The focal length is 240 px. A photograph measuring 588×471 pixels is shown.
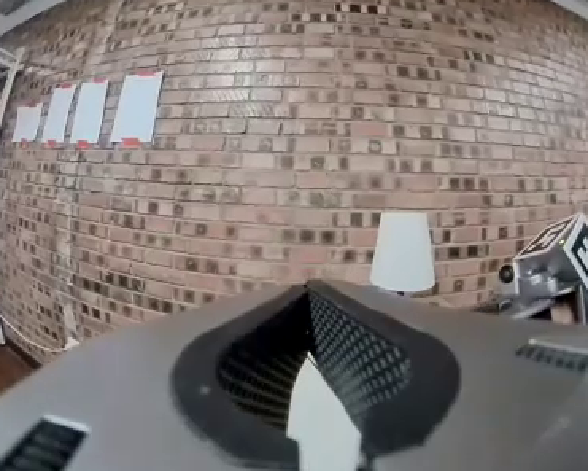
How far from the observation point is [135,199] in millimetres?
813

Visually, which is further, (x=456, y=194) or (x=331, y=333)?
(x=456, y=194)

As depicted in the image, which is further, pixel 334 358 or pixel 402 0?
pixel 402 0

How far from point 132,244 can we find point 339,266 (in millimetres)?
758

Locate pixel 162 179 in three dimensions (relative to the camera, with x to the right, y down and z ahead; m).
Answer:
(-0.480, -0.184, 0.794)

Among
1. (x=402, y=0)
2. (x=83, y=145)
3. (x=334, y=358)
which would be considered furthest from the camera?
(x=83, y=145)

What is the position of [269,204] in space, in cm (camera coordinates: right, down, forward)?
(-8.0, -9.9, 77.7)

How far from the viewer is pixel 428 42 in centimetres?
64.7

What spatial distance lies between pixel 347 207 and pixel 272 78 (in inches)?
20.67

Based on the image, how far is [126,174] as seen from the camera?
80.4cm

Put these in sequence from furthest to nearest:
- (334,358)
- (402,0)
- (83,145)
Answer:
(83,145) → (402,0) → (334,358)

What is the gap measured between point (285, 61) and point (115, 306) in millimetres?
1176

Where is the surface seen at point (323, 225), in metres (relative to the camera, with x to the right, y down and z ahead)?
(0.095, -0.032, 0.775)

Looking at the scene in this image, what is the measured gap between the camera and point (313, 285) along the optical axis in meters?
0.114

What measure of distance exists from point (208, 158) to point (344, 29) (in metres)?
0.711

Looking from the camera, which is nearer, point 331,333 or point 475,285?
point 331,333

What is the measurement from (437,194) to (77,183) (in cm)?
144.2

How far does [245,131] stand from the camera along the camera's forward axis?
29.48 inches

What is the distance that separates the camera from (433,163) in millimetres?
720

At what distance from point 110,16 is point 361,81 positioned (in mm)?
1332

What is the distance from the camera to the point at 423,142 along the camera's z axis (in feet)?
2.336

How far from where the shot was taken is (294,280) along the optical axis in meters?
0.806

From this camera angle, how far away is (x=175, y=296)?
0.848 m
